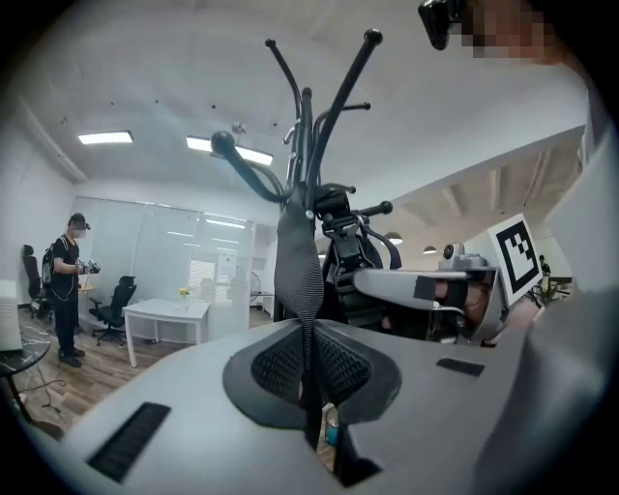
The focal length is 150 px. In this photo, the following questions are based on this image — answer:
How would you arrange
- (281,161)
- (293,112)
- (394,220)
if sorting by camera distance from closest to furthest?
(293,112) → (281,161) → (394,220)

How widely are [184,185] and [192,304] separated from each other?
2332 mm

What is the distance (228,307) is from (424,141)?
3.96 m

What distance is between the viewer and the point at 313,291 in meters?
0.11

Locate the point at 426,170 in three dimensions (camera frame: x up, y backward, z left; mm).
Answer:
(834, -1218, -1292)

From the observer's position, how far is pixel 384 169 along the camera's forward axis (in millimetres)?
1725

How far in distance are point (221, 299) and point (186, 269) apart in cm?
86.0

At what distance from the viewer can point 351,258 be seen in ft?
0.53

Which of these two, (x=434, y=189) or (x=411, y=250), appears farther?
(x=411, y=250)

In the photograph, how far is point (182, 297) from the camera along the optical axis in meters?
1.50

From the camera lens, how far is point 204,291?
7.621 feet

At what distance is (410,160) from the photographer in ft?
4.55

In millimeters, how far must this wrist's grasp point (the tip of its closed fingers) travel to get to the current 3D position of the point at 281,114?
2888

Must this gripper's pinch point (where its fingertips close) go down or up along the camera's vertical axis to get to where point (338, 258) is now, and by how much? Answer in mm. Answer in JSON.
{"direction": "up", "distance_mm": 41}

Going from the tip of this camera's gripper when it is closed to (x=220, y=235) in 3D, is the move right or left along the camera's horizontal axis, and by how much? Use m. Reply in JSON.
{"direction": "left", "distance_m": 1.706}

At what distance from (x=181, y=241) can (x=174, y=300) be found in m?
1.09

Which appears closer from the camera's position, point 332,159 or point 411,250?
point 332,159

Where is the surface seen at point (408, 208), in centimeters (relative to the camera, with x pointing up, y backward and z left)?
(127.1, -412.0, -331.1)

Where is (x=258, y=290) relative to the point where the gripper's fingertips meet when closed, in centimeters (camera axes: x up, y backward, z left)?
(-130.5, -423.4, 151.6)

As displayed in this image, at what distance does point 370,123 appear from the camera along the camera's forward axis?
6.379 feet

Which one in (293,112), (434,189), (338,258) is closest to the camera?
(338,258)

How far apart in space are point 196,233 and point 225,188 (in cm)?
112.5

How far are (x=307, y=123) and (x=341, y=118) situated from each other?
8.887ft

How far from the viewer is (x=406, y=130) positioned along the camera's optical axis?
55.58 inches

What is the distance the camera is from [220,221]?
104.21 inches

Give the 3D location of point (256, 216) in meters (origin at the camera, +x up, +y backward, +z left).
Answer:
(0.674, -3.024, 1.084)

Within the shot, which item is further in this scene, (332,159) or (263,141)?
(332,159)
